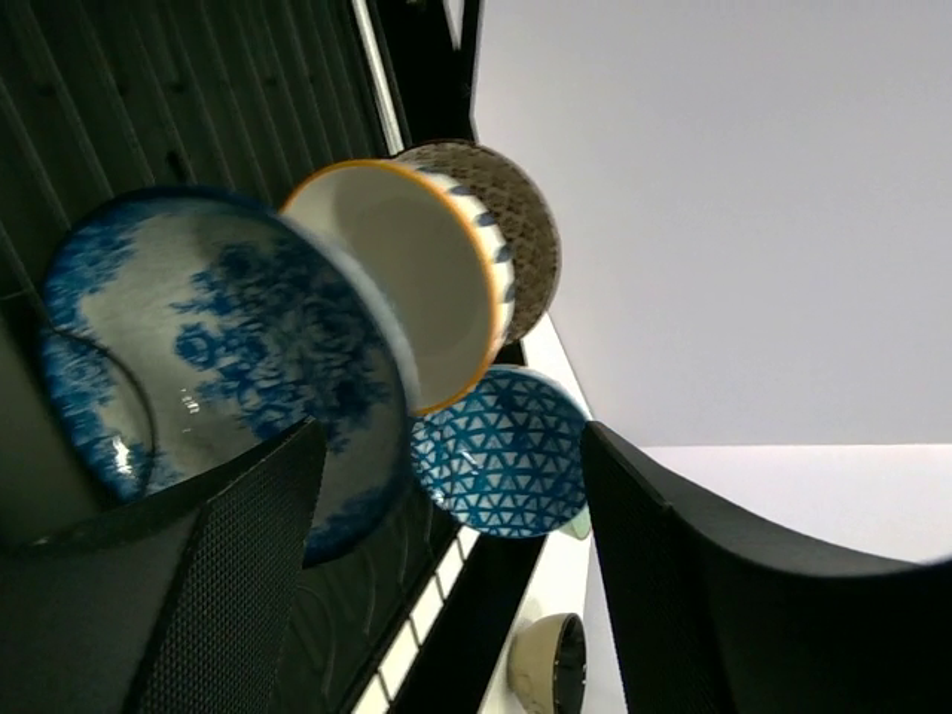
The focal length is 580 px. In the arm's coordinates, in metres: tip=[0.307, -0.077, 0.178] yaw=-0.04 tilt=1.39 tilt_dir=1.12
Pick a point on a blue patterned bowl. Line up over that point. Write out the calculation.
Blue patterned bowl: at (253, 327)
Where the gripper would land: (153, 442)
Gap right in the image ≈ 0.008 m
Gap up in the image ≈ 0.038 m
Image right, in the arm's axes = (cos(yaw), sin(yaw)) = (cos(-0.04), sin(-0.04)) = (0.999, -0.040)
Image up, in the arm's axes = (-sin(yaw), cos(yaw)) = (0.040, 0.999)
Move = gap right × image right + gap up × image up = 0.008 × (0.999, -0.040) + 0.038 × (0.040, 0.999) = (0.010, 0.038) m
Target = tip + move = (0.307, -0.077) + (0.010, 0.038) = (0.317, -0.039) m
Length of the move = √(0.010² + 0.038²) = 0.039 m
Lined up already (within 0.02 m)? 0.039 ≥ 0.02, so no
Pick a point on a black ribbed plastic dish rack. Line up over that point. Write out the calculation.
Black ribbed plastic dish rack: at (130, 95)
Where the gripper would land: (153, 442)
Gap right in the image ≈ -0.011 m
Gap up in the image ≈ 0.138 m
Image right, in the arm's axes = (cos(yaw), sin(yaw)) = (cos(-0.04), sin(-0.04)) = (0.999, -0.040)
Image up, in the arm's axes = (-sin(yaw), cos(yaw)) = (0.040, 0.999)
Move = gap right × image right + gap up × image up = -0.011 × (0.999, -0.040) + 0.138 × (0.040, 0.999) = (-0.005, 0.138) m
Target = tip + move = (0.307, -0.077) + (-0.005, 0.138) = (0.302, 0.061) m
Length of the move = √((-0.005)² + 0.138²) = 0.138 m
Lined up already (within 0.02 m)? 0.138 ≥ 0.02, so no
